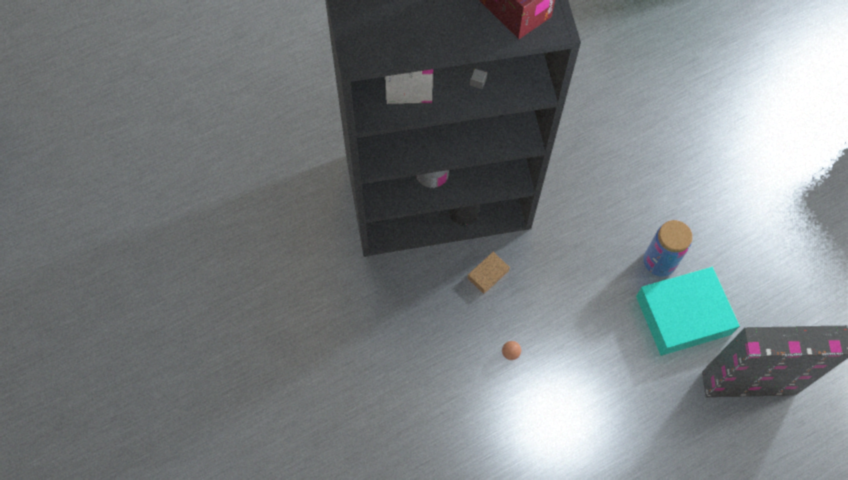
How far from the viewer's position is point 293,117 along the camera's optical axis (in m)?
2.188

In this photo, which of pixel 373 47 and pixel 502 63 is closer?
pixel 373 47

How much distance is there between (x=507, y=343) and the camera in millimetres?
1937

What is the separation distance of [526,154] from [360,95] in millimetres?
341

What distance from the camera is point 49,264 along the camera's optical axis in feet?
6.677

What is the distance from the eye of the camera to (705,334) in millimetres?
1925

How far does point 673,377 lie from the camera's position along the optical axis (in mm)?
1946

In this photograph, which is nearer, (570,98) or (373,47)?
(373,47)

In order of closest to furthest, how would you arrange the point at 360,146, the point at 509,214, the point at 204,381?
the point at 360,146
the point at 204,381
the point at 509,214

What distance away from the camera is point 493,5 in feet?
4.785

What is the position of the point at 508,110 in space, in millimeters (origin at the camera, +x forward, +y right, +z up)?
(1603, 141, 217)

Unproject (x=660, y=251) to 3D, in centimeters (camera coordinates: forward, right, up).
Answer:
(193.9, 47.9, -2.3)

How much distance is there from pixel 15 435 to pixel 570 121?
1.350m

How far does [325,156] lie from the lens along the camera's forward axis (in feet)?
7.046

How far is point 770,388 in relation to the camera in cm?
187.7

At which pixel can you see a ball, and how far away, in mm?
(511, 350), 1926 mm

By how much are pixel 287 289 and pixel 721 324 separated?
0.895 meters

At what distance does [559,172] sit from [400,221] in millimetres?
376
